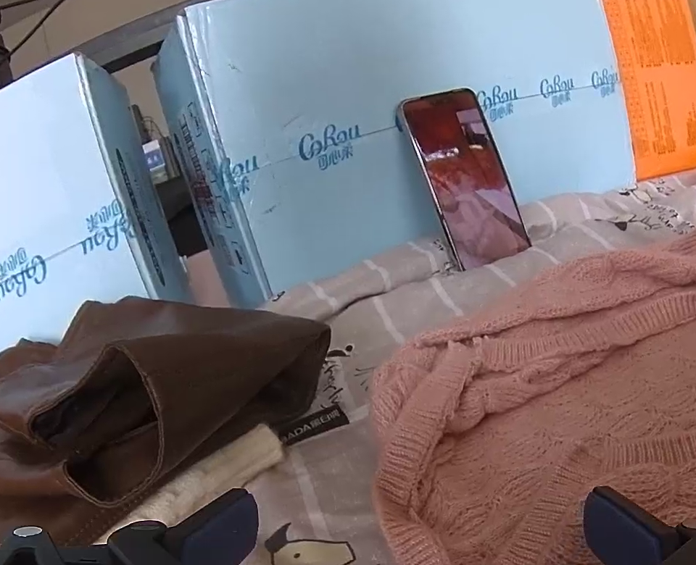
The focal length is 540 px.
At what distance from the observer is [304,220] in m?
0.410

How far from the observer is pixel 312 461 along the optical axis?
243 mm

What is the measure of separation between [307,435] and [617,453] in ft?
0.499

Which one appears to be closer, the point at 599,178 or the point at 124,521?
the point at 124,521

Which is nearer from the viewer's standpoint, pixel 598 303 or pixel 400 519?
pixel 400 519

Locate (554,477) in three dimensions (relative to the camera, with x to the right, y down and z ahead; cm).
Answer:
(7.0, 6.6, 16.7)

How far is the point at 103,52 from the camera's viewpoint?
0.412 meters

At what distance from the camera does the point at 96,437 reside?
212mm

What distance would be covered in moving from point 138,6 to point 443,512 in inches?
170.17

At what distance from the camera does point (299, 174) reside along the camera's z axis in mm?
405

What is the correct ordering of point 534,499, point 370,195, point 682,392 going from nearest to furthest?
1. point 534,499
2. point 682,392
3. point 370,195

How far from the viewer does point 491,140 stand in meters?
0.443

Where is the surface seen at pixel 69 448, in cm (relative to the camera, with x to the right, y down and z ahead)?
(-12.2, 6.6, 20.4)

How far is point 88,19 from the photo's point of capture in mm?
3429

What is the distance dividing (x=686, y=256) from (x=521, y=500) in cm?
20.8

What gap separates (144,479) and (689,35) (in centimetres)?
80.3

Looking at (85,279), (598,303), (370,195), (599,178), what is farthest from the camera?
(599,178)

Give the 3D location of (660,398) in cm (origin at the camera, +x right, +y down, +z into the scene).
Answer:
(12.9, 4.5, 19.4)

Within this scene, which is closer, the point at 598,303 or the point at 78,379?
the point at 78,379

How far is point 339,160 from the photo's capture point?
417mm

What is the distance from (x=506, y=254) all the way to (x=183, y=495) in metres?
0.324

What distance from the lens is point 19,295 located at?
1.202 ft

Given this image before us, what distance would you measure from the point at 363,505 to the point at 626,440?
106 mm
